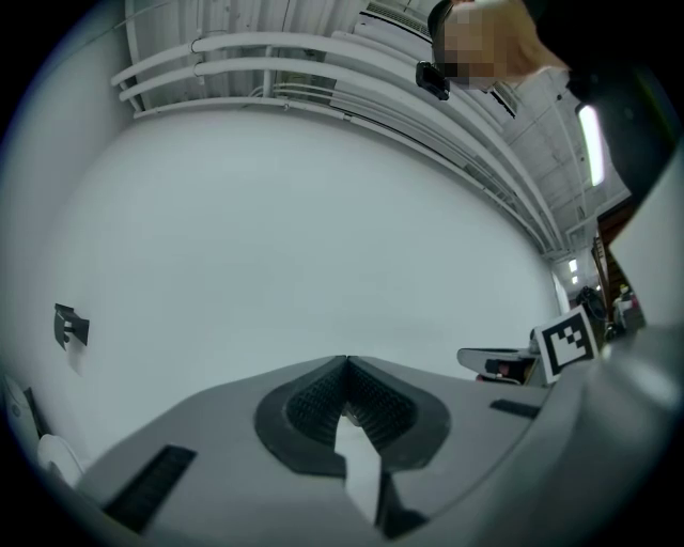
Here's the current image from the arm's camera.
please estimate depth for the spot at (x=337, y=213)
Somewhere near 23.3 inches.
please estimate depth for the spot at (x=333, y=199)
Somewhere near 24.1 inches.
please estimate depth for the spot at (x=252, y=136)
Somewhere near 24.6 inches.
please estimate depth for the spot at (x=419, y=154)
Somewhere near 41.3 inches.
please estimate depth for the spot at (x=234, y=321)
Somewhere near 14.7 inches.
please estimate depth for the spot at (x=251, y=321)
Somewhere near 15.2 inches.
